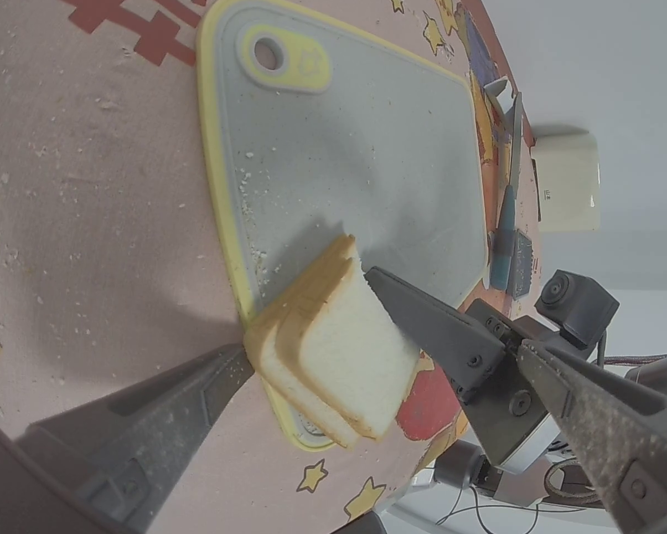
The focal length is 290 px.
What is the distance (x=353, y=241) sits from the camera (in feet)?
0.40

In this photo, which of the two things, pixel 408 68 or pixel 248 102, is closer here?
pixel 248 102

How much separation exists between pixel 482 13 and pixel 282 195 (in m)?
0.43

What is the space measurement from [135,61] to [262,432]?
5.46 inches

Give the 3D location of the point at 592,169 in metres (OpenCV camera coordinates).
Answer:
(0.562, -0.190, 0.445)

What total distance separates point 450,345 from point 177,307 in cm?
10.8

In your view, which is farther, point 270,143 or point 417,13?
point 417,13

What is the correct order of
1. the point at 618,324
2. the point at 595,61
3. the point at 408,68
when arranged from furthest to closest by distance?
the point at 618,324, the point at 595,61, the point at 408,68

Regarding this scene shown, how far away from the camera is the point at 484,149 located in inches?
10.43

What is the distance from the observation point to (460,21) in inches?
8.38

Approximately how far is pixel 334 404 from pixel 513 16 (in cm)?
53.7

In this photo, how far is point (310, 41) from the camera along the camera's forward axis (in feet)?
0.33

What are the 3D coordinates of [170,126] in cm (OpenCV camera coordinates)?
(-5.2, -4.0, 7.7)

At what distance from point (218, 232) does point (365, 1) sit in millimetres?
150

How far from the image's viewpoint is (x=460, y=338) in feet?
0.40

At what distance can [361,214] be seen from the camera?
0.449 ft

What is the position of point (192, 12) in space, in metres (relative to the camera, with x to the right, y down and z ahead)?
(-0.052, -0.081, 0.069)

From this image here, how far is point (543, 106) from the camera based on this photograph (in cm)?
45.3

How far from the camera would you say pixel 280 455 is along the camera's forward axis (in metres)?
0.12

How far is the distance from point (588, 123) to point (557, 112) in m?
0.10

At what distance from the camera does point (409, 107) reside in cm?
15.6

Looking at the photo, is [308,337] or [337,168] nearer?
[308,337]

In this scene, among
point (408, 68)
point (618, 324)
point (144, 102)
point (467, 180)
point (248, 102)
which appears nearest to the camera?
point (144, 102)
